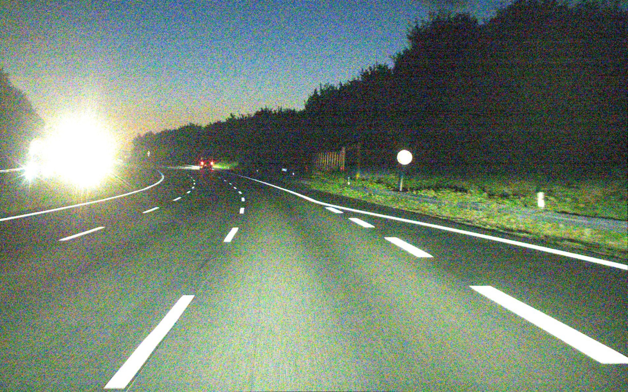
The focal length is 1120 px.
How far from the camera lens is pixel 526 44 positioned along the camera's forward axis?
177 feet

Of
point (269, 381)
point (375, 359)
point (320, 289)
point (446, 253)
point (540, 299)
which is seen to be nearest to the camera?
point (269, 381)

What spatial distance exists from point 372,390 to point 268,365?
129 cm

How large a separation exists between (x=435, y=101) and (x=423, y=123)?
2864 millimetres

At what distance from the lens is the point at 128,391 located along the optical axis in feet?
25.5

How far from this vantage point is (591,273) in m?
17.0

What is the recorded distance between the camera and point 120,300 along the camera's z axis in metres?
13.3

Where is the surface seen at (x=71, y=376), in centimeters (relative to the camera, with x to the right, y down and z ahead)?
(-178, 137, 832)

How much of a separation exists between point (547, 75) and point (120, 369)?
1401 inches

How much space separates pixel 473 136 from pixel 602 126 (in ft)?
66.7

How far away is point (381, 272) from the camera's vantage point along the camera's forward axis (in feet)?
56.6

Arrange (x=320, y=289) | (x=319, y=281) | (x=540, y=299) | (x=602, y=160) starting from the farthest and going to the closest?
(x=602, y=160) > (x=319, y=281) > (x=320, y=289) > (x=540, y=299)

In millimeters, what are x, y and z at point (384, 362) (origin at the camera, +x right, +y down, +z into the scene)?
(593, 1383, 9135)

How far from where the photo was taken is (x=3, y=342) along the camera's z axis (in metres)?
10.0

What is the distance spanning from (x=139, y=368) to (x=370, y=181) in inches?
2472

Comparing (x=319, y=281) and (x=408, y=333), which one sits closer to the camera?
(x=408, y=333)

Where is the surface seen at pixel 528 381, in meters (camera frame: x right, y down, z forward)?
(1.61, 1.40, 8.34)

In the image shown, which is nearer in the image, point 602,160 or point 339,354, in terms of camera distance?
point 339,354

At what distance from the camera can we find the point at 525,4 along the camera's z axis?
5504 cm

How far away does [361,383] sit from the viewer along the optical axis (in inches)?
317

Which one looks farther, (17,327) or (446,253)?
(446,253)

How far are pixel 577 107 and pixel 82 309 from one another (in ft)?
102

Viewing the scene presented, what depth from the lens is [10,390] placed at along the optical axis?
25.8ft
